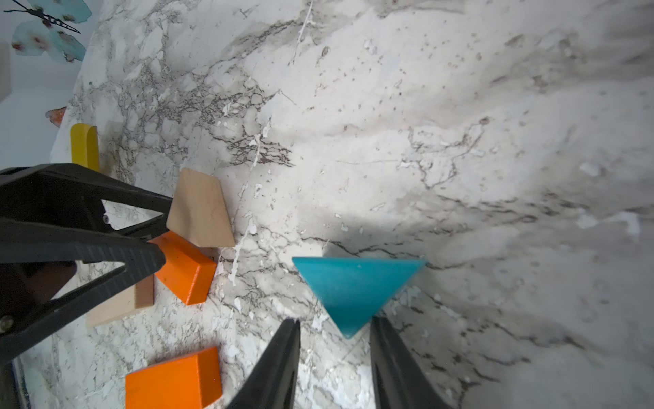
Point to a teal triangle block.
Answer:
(353, 290)

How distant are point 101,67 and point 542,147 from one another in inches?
20.10

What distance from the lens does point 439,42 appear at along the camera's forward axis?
0.381 feet

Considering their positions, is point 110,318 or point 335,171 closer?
point 335,171

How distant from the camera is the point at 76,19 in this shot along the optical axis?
42.0 centimetres

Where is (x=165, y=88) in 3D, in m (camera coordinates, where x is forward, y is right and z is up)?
(0.238, -0.168, 0.112)

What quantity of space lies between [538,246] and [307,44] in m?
0.164

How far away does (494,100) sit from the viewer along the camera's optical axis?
10.1cm

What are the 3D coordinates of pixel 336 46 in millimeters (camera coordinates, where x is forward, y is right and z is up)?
(145, 6, 93)

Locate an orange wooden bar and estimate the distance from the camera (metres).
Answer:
[184, 266], 0.156 metres

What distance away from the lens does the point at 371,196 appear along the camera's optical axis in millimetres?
119

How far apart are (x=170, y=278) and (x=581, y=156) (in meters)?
0.228

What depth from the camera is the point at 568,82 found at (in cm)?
9.1

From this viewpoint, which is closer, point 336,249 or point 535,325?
point 535,325

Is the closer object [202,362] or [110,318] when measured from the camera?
[202,362]

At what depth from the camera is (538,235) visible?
0.088 meters

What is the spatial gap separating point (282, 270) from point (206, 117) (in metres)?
0.144

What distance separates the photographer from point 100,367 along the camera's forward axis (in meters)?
0.210

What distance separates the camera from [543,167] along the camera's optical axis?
0.296 ft
